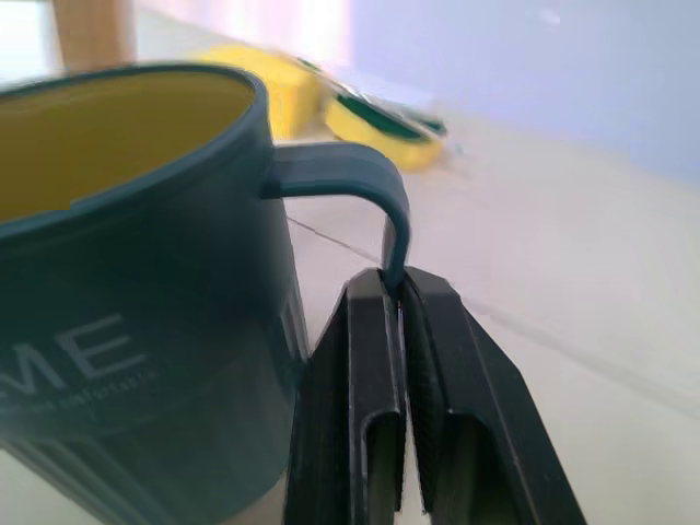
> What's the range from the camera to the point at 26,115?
Around 100 millimetres.
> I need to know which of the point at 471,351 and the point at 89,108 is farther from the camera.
That would be the point at 89,108.
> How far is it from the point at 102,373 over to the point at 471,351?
I'd say 59 millimetres.
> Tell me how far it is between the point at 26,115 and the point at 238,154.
Just about 66 millimetres.
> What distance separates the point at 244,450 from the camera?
Roughly 101 millimetres from the viewpoint.
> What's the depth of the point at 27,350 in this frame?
Looks like 64 millimetres.
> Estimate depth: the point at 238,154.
Somewhere near 71 millimetres.
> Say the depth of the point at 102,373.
It's about 70 millimetres away.
